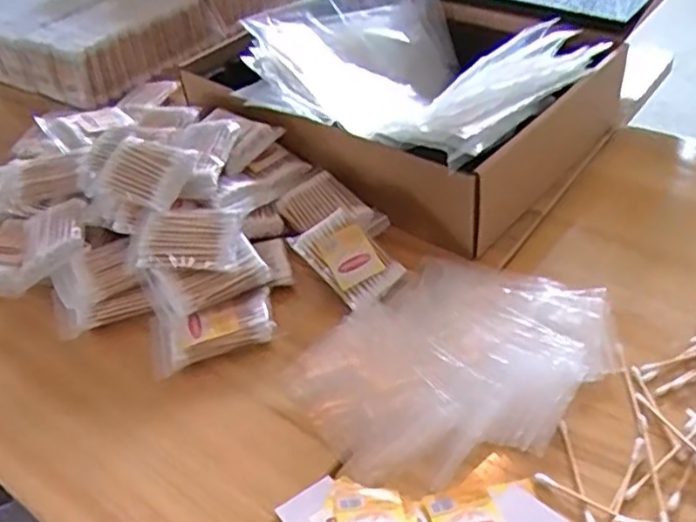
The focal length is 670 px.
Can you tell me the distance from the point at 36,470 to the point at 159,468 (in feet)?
0.298

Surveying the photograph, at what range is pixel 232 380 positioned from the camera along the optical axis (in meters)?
0.473

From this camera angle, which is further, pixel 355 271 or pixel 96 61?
pixel 96 61

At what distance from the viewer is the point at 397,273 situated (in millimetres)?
522

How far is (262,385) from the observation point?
463 mm

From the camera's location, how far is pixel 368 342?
1.517ft

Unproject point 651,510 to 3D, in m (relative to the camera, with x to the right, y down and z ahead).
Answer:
(0.170, 0.140, 0.374)

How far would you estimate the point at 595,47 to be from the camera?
57.9 cm

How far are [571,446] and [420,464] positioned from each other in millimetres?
94

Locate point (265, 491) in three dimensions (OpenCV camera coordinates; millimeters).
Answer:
(-50, 140, 405)

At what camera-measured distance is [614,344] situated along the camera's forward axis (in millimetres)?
457

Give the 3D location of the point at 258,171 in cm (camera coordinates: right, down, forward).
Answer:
(-8.1, -8.1, 60.1)

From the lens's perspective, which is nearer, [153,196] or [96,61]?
[153,196]

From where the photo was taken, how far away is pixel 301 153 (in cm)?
61.2

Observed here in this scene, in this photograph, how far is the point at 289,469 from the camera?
0.415m

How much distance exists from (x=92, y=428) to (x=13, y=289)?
0.174m

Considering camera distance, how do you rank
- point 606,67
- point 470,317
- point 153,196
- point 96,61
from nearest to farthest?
point 470,317 < point 153,196 < point 606,67 < point 96,61

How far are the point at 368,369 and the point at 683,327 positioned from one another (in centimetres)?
22.8

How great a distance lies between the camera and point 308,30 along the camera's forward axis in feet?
2.239

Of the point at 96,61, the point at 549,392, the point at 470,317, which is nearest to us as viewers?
the point at 549,392

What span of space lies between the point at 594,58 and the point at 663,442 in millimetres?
340

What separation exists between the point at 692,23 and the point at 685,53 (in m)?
0.102

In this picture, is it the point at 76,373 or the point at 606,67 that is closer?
the point at 76,373
